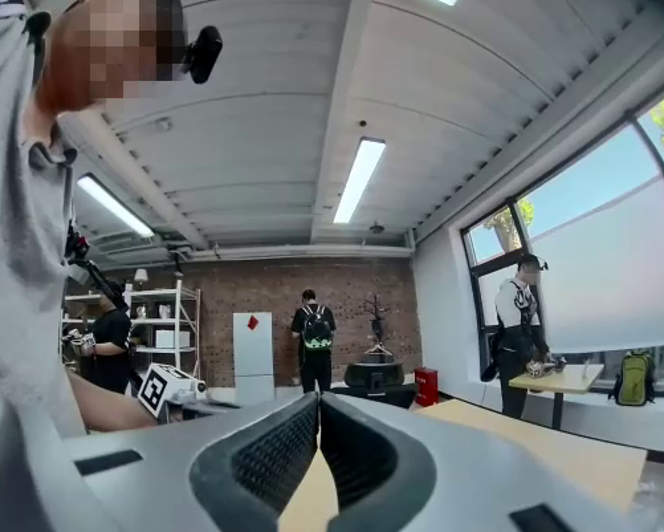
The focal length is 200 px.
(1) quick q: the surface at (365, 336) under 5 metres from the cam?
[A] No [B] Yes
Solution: [B] Yes
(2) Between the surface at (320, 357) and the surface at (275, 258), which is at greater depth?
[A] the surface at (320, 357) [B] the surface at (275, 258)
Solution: [B] the surface at (275, 258)
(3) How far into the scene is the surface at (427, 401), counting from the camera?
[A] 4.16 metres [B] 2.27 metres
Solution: [B] 2.27 metres
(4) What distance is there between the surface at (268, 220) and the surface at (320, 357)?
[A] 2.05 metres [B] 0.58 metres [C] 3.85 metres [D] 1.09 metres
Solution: [A] 2.05 metres
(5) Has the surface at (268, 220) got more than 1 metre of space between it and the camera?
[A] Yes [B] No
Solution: [A] Yes
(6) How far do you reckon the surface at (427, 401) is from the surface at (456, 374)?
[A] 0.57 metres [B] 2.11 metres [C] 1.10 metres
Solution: [A] 0.57 metres
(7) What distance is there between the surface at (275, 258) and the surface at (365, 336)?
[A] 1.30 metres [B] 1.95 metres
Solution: [B] 1.95 metres
